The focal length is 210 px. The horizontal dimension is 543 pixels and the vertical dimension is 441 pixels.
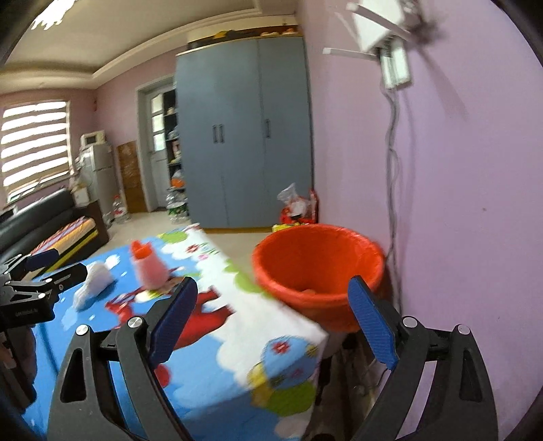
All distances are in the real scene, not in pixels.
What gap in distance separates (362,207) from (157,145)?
11.006 ft

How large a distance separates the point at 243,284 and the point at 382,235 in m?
0.306

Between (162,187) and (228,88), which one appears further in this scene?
(162,187)

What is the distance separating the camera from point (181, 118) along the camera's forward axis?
1619mm

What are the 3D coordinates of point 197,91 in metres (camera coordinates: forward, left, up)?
(1.521, 0.674, 1.191)

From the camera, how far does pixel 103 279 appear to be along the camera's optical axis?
33.9 cm

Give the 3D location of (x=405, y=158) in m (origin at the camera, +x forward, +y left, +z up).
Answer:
(0.284, -0.221, 0.108)

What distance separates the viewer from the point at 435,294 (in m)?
0.206

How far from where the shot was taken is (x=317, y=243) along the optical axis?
51.3 centimetres

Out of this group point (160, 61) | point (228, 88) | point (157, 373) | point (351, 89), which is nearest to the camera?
point (157, 373)

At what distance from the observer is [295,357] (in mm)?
230

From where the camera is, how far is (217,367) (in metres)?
0.212

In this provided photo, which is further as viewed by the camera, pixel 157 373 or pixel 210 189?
pixel 210 189

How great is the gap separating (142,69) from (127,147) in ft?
4.412

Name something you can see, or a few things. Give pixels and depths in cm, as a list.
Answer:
- orange-lined round waste bin [319,267]: 53.3 cm

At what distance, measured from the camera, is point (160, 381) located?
0.594 feet

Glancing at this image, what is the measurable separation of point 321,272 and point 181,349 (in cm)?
40.0

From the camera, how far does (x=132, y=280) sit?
0.392 metres
